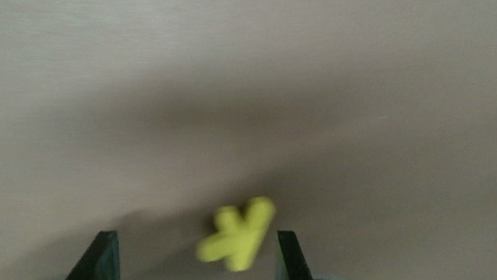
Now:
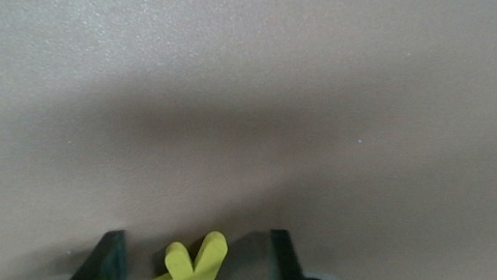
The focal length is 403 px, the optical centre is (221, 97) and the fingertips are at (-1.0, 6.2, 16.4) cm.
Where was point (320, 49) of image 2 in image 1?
[348, 38]
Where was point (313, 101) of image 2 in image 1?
[340, 83]
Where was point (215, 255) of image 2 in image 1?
[262, 216]
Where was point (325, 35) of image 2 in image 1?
[353, 26]
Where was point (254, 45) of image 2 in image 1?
[292, 36]
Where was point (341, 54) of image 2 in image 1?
[366, 42]
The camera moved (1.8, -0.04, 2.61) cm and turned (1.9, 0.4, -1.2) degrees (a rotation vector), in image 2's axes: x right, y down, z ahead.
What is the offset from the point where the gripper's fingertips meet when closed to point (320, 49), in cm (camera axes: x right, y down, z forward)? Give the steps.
In image 1: (348, 38)
Lens distortion: small
Corrected for the turn = (348, 38) rotated by (-1.9, -0.4, 1.2) degrees = (345, 54)
Parallax in x = 345 - 320 = 25 px
Pixels from centre = 345 - 221 = 124 px
Depth = (focal length * move right - pixels from centre * move ahead) / parallax = (403 * 1.8 - 124 * 2.61) / 25 = (725.4 - 323.64) / 25 = 401.76 / 25 = 16.1 cm
Right of the camera = (x - centre x) * depth / focal length = (320 - 221) * 16.1 / 403 = 4.0 cm
Down from the camera = (y - centre y) * depth / focal length = (49 - 97) * 16.1 / 403 = -1.9 cm
From the fingertips = (right, down, depth) - fingertips = (4.0, -1.9, 16.1) - (-1.0, 6.2, 16.4) = (5.0, -8.1, -0.3) cm
Between the fingers? no
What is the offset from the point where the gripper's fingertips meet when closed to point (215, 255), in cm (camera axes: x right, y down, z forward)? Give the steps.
In image 1: (262, 216)
Lens distortion: small
Corrected for the turn = (262, 216) rotated by (-1.9, -0.4, 1.2) degrees = (257, 231)
Parallax in x = 257 - 215 = 42 px
Pixels from centre = 257 - 221 = 36 px
Depth = (focal length * move right - pixels from centre * move ahead) / parallax = (403 * 1.8 - 36 * 2.61) / 42 = (725.4 - 93.96) / 42 = 631.44 / 42 = 15.0 cm
Right of the camera = (x - centre x) * depth / focal length = (215 - 221) * 15.0 / 403 = -0.2 cm
Down from the camera = (y - centre y) * depth / focal length = (255 - 97) * 15.0 / 403 = 5.9 cm
From the fingertips = (right, down, depth) - fingertips = (-0.2, 5.9, 15.0) - (-1.0, 6.2, 16.4) = (0.8, -0.3, -1.4) cm
Between the fingers? yes
